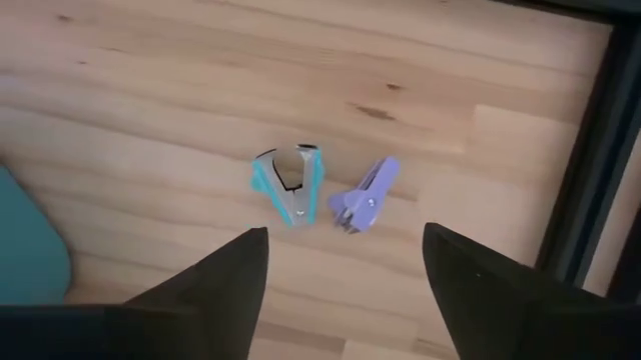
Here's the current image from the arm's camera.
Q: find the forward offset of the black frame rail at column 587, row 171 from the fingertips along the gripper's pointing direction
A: around 3.8 in
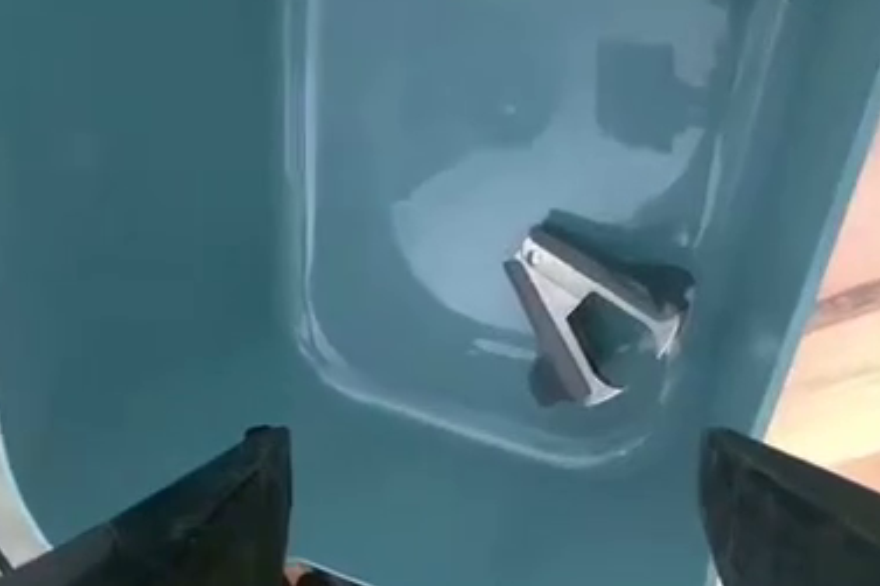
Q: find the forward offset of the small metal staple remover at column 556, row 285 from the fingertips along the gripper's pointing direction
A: around 5.2 in
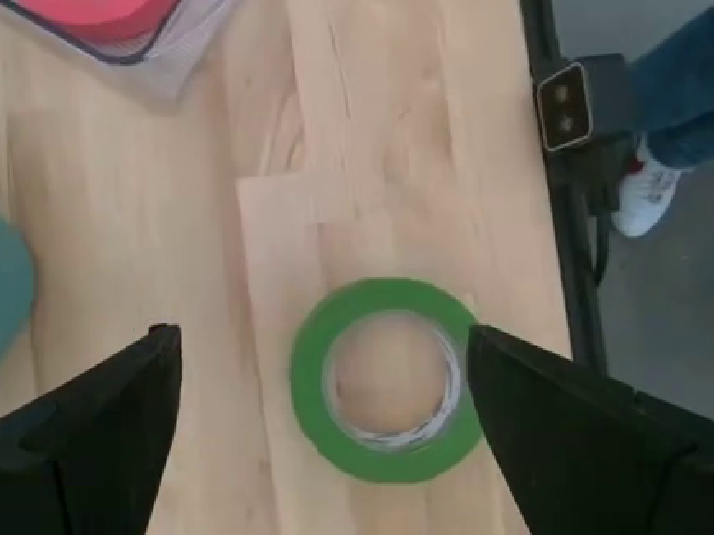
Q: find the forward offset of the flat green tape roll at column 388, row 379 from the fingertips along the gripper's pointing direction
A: around 7.4 in
